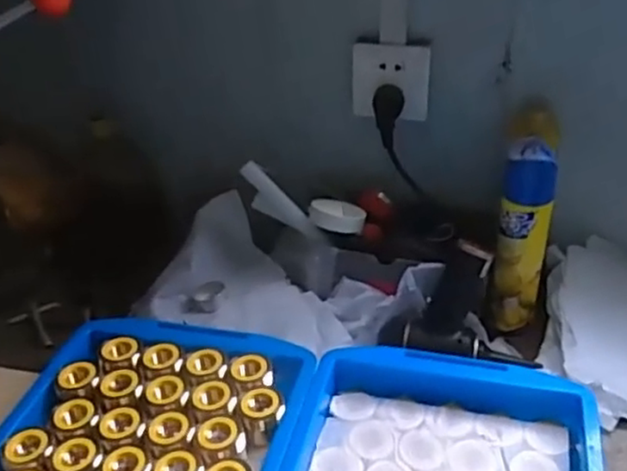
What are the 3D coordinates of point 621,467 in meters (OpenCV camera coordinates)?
(0.280, 0.210, 0.608)

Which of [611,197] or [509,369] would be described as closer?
[509,369]

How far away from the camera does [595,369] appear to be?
675 millimetres

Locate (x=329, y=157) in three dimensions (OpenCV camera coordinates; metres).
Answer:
(0.020, -0.099, 0.868)

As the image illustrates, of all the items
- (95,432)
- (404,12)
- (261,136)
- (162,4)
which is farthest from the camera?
(261,136)

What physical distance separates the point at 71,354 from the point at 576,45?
0.601m

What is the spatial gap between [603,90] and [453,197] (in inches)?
7.88

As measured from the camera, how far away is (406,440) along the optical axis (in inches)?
23.02

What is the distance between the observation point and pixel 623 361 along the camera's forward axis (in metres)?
0.700

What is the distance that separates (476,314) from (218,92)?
1.364 ft

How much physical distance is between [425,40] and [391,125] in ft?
0.326

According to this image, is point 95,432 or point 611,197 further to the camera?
point 611,197

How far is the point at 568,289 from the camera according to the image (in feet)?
2.495

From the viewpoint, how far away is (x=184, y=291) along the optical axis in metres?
0.795

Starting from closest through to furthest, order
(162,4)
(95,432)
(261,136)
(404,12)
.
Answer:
(95,432), (404,12), (162,4), (261,136)

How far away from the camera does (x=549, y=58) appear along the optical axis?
0.715 m

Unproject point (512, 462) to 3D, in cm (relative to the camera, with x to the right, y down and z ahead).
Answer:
(16.5, 18.9, 56.1)

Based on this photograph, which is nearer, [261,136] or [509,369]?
[509,369]

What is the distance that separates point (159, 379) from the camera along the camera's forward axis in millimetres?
614

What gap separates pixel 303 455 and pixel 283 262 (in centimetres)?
29.6

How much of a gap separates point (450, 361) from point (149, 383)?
273 mm

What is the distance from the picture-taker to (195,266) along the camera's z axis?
80.1 cm

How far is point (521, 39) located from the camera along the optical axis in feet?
2.310
